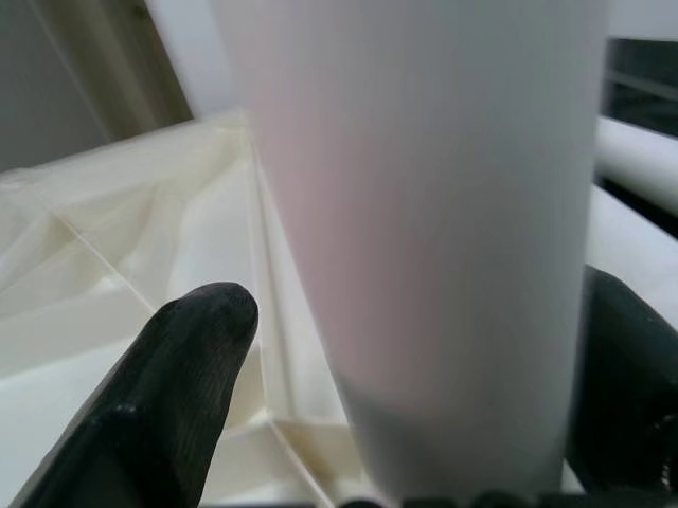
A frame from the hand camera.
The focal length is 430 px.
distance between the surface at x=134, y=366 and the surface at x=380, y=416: 1.5 inches
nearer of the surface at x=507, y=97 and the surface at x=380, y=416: The surface at x=507, y=97
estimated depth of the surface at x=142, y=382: 2.4 inches
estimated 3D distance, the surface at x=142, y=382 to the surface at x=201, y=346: 0.5 inches
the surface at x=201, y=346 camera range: 2.9 inches
